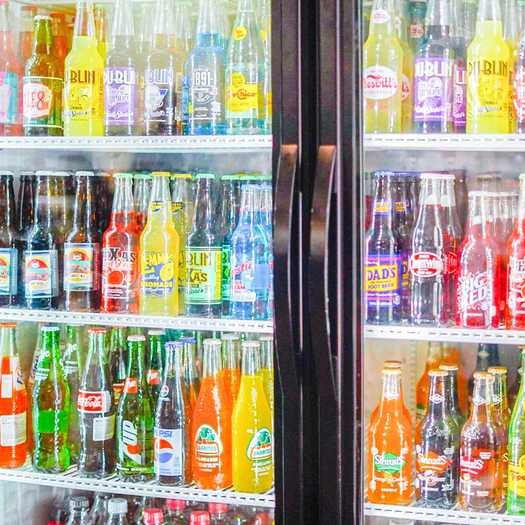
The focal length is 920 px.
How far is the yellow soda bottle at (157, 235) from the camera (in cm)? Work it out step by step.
Opposite edges: (160, 171), (160, 315)
Actual span ~ 35.3 cm
Span in pixels = 315 - 171 = 144 px
Depth = focal length * actual span / span in pixels = 920 * 35.3 / 144 = 225.5 cm
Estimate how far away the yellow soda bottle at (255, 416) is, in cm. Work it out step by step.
Opposite edges: (253, 340), (252, 493)
Actual span ~ 36.3 cm
Span in pixels = sqrt((253 - 252)**2 + (493 - 340)**2) = 153 px
Depth = focal length * actual span / span in pixels = 920 * 36.3 / 153 = 218.3 cm
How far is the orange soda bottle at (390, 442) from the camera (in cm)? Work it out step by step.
Opposite edges: (390, 363), (390, 504)
Actual span ~ 32.2 cm
Span in pixels = 504 - 363 = 141 px
Depth = focal length * actual span / span in pixels = 920 * 32.2 / 141 = 210.1 cm
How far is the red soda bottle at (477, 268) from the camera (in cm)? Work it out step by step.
Opposite edges: (480, 190), (480, 328)
Actual span ~ 30.8 cm
Span in pixels = 328 - 190 = 138 px
Depth = focal length * actual span / span in pixels = 920 * 30.8 / 138 = 205.3 cm
